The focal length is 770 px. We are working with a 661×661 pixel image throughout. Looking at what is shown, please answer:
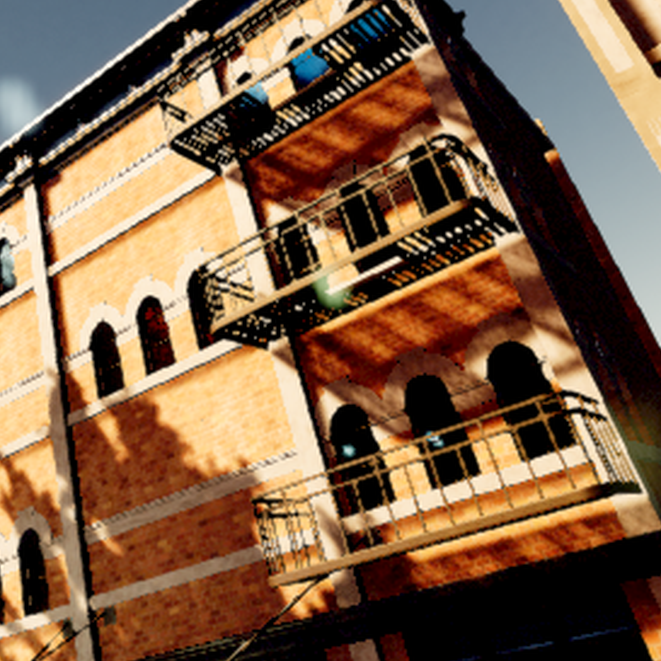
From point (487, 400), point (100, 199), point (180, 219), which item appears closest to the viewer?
point (487, 400)

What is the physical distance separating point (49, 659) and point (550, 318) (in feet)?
26.6

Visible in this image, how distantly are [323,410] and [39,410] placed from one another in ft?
16.5

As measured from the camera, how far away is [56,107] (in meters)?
12.3

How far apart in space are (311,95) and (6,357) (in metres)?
6.68

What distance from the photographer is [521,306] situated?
28.2 ft

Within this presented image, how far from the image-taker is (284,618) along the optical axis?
9383mm

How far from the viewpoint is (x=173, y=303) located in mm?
10841

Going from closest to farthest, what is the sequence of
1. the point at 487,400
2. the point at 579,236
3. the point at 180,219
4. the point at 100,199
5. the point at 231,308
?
the point at 487,400
the point at 231,308
the point at 180,219
the point at 100,199
the point at 579,236

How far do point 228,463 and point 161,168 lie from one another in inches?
178

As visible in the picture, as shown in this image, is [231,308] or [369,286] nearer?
[369,286]

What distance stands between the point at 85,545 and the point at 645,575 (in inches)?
274

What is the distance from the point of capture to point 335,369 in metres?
9.51

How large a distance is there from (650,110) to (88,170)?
8.52 meters

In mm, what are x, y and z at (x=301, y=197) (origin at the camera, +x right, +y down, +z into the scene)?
(-423, -1778, 10095)

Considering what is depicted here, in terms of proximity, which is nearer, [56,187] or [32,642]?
[32,642]

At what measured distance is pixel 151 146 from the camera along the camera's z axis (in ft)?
38.0

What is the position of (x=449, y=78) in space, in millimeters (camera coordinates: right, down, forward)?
(1352, -3001, 9150)

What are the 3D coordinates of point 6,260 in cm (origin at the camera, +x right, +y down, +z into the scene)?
(-587, -126, 1318)

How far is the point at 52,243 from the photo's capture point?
12.4 m

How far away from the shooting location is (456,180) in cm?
930

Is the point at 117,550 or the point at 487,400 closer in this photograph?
the point at 487,400

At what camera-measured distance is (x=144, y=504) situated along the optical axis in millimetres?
10529
